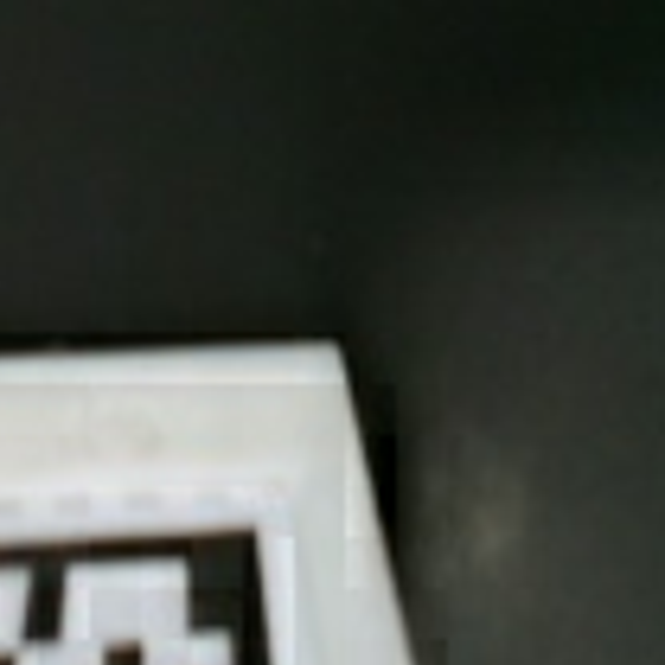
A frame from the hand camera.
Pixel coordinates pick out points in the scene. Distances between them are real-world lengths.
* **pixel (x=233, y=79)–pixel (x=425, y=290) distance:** 1.9 centimetres
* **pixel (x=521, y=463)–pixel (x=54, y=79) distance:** 4.4 centimetres
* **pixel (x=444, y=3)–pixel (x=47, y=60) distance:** 3.1 centimetres
